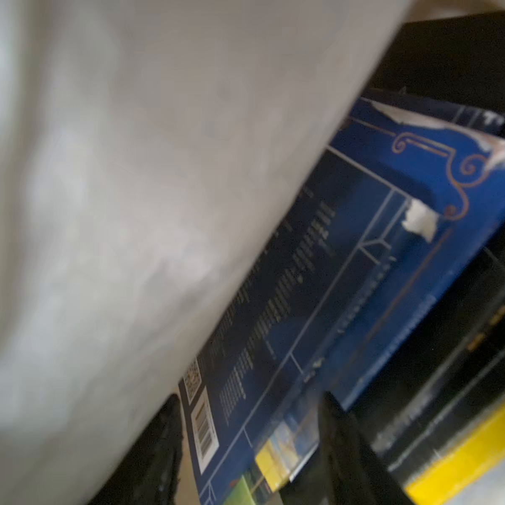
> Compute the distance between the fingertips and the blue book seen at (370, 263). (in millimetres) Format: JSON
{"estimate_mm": 62}
